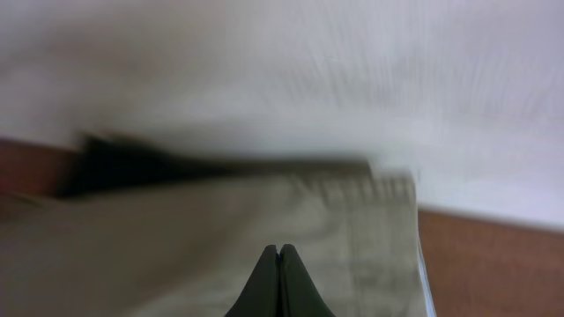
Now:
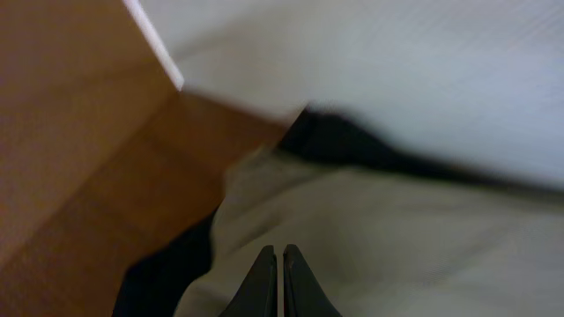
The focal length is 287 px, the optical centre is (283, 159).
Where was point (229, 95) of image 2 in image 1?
[23, 133]
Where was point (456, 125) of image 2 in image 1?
[192, 133]
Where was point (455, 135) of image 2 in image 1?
[197, 140]
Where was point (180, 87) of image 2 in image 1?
out of view
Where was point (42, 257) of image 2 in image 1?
out of view
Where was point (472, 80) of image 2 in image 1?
[172, 102]
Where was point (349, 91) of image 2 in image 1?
[109, 118]
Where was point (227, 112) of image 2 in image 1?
[30, 149]
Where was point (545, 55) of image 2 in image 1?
[192, 83]
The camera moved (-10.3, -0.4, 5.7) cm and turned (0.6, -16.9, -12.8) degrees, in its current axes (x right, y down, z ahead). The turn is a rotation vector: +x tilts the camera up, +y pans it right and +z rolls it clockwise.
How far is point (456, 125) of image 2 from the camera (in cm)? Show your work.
Match in image 1: (192, 133)
Lens distortion: small
With the camera's turn undone = (192, 133) rotated by (-0.6, 16.9, 12.8) degrees = (286, 128)
Parallax in x = 286 - 456 = -170 px
Pixels from centre = 286 - 283 = 3 px
Depth = (focal length * move right - pixels from centre * move ahead) / parallax = (287 * (-10.3) - 3 * 5.7) / (-170) = (-2956.1 - 17.1) / (-170) = -2973.2 / (-170) = 17.5 cm
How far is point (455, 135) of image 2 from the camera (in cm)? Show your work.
Match in image 1: (197, 140)
Lens distortion: small
With the camera's turn undone = (197, 140) rotated by (-0.6, 16.9, 12.8) degrees = (289, 135)
Parallax in x = 289 - 455 = -166 px
Pixels from centre = 289 - 283 = 6 px
Depth = (focal length * move right - pixels from centre * move ahead) / parallax = (287 * (-10.3) - 6 * 5.7) / (-166) = (-2956.1 - 34.2) / (-166) = -2990.3 / (-166) = 18.0 cm
